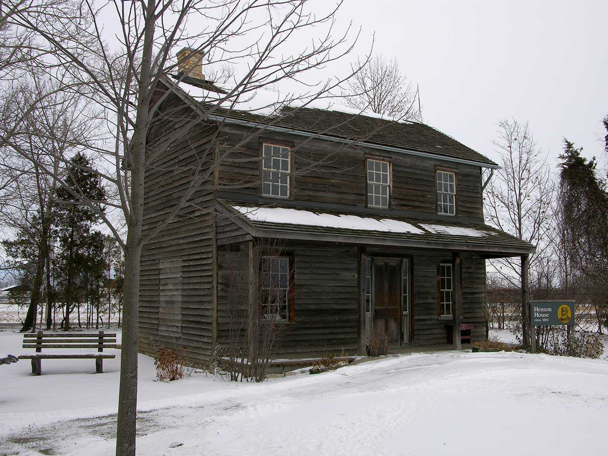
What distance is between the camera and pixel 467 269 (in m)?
17.5

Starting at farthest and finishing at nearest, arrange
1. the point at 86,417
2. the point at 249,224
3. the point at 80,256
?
the point at 80,256 → the point at 249,224 → the point at 86,417

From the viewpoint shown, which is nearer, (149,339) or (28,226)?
(149,339)

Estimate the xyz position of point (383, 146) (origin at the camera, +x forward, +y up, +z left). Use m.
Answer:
(15.93, 2.50, -2.43)

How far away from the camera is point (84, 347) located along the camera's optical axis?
12652 millimetres

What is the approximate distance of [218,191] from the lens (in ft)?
42.2

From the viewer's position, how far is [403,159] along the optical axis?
658 inches

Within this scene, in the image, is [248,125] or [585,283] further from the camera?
[585,283]

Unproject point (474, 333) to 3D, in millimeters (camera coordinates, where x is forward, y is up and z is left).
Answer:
(17440, -3534, -5696)

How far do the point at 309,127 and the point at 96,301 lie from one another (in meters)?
19.6

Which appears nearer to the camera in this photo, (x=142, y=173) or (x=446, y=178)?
(x=142, y=173)

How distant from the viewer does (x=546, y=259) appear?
26.6 metres

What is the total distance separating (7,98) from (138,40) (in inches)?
365

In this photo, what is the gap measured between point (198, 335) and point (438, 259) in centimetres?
799

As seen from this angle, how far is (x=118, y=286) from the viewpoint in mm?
30137

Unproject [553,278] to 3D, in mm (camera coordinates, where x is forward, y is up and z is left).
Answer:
(24423, -2371, -11706)

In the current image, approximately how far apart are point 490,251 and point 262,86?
12018mm

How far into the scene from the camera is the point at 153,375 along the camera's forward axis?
12.1m

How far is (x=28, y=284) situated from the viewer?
26827mm

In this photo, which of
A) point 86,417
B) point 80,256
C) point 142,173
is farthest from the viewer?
point 80,256

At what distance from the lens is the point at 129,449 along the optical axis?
16.5ft

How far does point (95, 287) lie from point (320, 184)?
19.1m

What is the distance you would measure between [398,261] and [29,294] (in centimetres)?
2119
